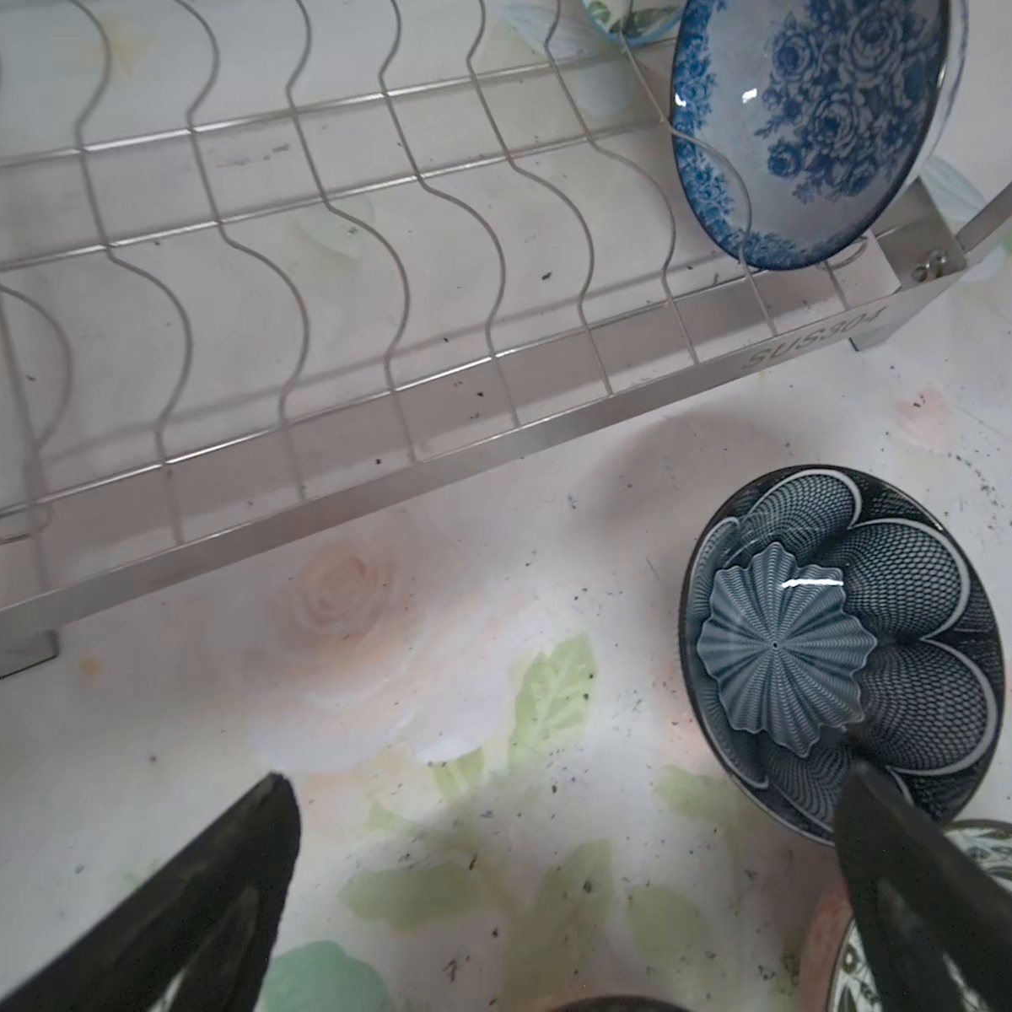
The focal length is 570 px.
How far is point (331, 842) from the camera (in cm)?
20.1
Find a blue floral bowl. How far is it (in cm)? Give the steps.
Position in the image: (814, 89)
Edges: (678, 134), (939, 134)
Size in the image = 939 - 678 = 261 px
Real size ≈ 10.6 cm
Distance = focal length * real size / size in the image = 570 * 10.6 / 261 = 23.1 cm
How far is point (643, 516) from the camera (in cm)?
25.1
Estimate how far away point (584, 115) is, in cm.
29.7
